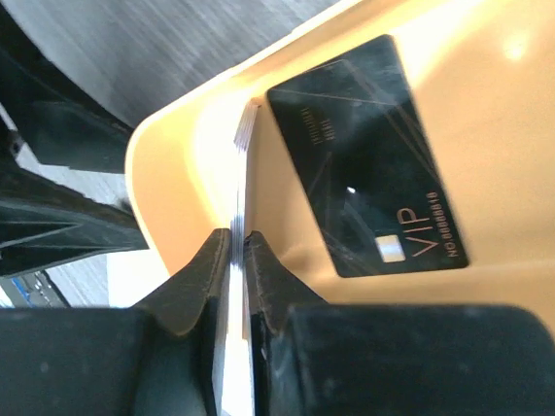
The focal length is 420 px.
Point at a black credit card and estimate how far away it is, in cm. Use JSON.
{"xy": [367, 154], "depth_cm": 15.4}
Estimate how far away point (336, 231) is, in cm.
17.3
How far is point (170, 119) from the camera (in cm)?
17.8
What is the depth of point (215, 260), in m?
0.112
